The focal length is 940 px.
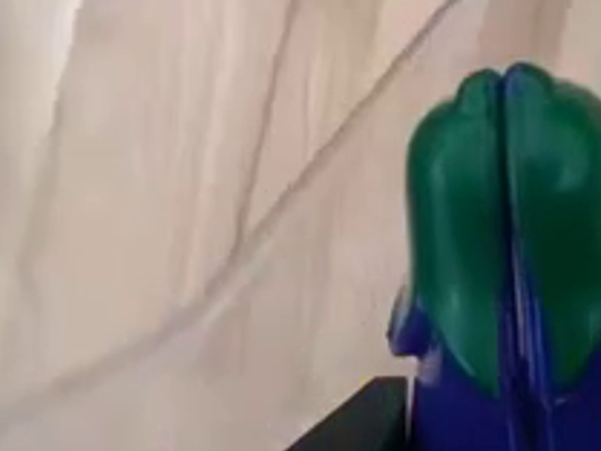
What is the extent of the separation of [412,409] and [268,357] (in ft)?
0.443

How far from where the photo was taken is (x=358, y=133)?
22.4cm

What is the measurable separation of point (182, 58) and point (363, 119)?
57mm

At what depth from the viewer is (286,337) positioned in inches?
8.71

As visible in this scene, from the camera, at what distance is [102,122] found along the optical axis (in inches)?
10.31

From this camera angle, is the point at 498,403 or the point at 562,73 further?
the point at 562,73

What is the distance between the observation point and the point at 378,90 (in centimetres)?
22.4

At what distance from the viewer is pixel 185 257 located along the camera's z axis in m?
0.240

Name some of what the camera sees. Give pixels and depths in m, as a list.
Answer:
- green cap (467, 245): 0.082 m

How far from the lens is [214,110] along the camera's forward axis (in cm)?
24.5

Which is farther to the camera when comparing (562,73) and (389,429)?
(562,73)

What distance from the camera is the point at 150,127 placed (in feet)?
0.832

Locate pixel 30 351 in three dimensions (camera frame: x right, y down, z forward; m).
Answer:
(-0.069, 0.033, 0.256)

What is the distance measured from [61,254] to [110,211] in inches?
0.71

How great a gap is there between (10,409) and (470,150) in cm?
20.3

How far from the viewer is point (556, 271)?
0.080 meters

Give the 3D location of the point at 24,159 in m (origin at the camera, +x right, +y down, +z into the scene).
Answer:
(-0.074, -0.018, 0.272)
